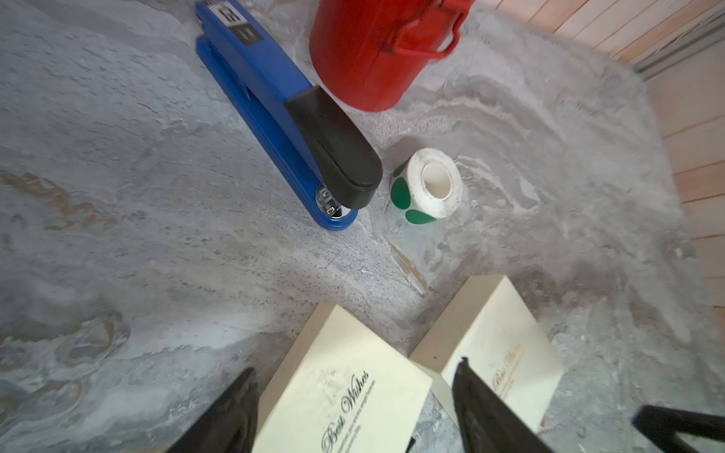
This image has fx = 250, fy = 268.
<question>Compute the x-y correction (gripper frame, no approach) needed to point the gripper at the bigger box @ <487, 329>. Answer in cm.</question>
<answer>Right 9.3 cm; down 5.1 cm.</answer>
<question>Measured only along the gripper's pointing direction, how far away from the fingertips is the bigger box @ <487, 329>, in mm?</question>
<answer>69 mm.</answer>
